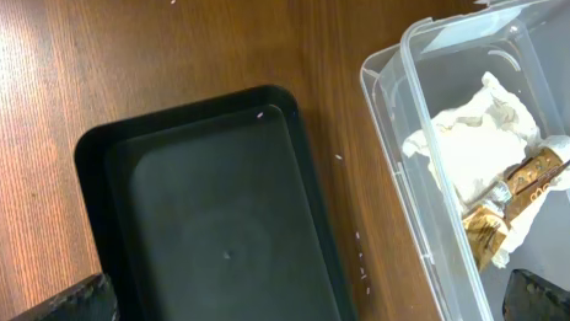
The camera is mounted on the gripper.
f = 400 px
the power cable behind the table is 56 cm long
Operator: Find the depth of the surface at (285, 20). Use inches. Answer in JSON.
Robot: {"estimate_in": 15.5}
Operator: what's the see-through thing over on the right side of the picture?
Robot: a clear plastic bin
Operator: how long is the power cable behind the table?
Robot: the power cable is 56 cm long.
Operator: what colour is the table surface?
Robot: brown
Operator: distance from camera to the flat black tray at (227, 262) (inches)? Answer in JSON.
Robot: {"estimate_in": 14.6}
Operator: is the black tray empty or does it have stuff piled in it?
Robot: pretty much empty
